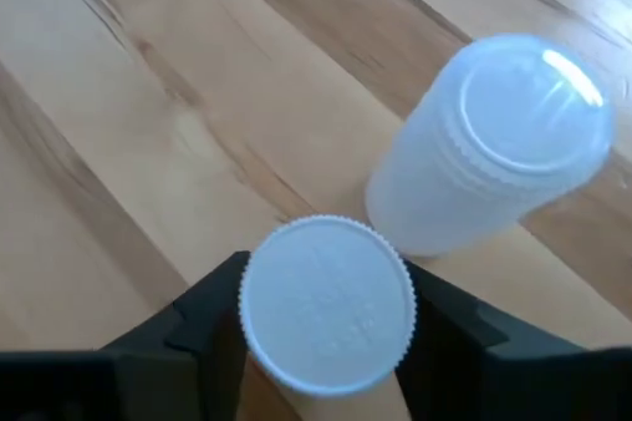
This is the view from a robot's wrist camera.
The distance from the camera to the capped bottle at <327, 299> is 5.8 centimeters.
